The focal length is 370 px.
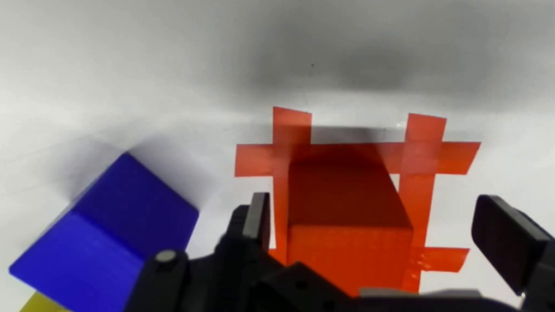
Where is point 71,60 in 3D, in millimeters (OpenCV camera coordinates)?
(-89, -41, 168)

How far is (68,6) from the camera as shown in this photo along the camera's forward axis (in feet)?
0.52

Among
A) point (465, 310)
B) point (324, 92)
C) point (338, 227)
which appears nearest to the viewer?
point (465, 310)

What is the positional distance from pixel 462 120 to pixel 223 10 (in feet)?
0.39

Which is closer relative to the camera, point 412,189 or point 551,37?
point 551,37

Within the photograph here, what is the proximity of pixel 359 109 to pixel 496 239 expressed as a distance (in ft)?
0.26

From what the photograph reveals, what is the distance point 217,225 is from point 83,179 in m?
0.07

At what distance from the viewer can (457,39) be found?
15.5 centimetres

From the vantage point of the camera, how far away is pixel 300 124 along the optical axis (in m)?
0.18

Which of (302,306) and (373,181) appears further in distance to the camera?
(373,181)

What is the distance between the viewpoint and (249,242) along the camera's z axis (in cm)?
11.4

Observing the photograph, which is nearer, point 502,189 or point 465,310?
point 465,310

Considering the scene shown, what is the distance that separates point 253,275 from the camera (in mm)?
100

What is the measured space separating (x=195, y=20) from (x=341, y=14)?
60mm

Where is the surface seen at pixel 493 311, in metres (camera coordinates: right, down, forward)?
(0.047, 0.033, 0.078)

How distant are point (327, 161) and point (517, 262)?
0.09 m

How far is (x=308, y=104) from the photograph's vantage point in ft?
0.56

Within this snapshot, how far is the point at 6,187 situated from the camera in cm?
20.1

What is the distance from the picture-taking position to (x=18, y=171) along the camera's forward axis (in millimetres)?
196

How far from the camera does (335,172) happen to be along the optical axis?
179 millimetres

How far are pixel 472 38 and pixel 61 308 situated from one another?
21.9 cm

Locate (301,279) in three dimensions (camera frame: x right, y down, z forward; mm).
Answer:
(6, 31, 92)

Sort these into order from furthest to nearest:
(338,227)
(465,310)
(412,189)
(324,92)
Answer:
(412,189) → (324,92) → (338,227) → (465,310)
